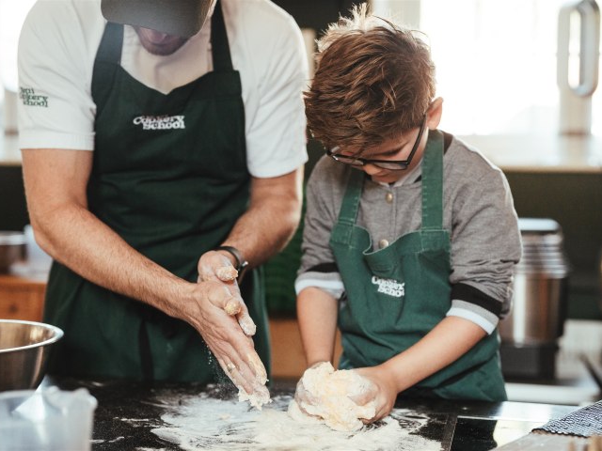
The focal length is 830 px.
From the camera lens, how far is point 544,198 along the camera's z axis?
3.37 metres

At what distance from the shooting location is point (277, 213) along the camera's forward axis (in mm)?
1735

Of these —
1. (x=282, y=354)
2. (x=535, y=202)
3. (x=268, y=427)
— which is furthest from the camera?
(x=535, y=202)

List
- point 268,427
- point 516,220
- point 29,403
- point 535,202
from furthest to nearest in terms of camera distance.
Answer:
point 535,202
point 516,220
point 268,427
point 29,403

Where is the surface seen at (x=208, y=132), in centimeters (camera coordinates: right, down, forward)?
(-19, -19, 171)

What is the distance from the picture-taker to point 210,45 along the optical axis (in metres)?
1.72

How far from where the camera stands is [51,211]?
1587 millimetres

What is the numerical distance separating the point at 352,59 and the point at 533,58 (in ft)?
8.31

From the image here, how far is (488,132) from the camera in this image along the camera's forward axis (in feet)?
12.2

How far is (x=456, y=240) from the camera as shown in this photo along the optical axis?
59.2 inches

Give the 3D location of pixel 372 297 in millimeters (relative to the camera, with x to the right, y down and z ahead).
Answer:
(134, 136, 1564)

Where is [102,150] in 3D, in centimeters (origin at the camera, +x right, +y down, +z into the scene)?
(-40, -15, 168)

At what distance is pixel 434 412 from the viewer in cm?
134

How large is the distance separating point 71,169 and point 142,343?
0.38 metres

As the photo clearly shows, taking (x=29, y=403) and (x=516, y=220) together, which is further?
(x=516, y=220)

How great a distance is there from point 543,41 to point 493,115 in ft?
1.24

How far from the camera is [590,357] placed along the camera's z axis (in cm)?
273

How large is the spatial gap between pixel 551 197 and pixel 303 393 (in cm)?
231

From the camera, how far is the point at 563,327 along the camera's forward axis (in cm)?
272

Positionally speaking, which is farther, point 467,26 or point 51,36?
point 467,26

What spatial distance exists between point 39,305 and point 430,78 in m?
1.86

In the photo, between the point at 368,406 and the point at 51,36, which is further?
the point at 51,36

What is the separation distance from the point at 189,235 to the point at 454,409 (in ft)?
2.20
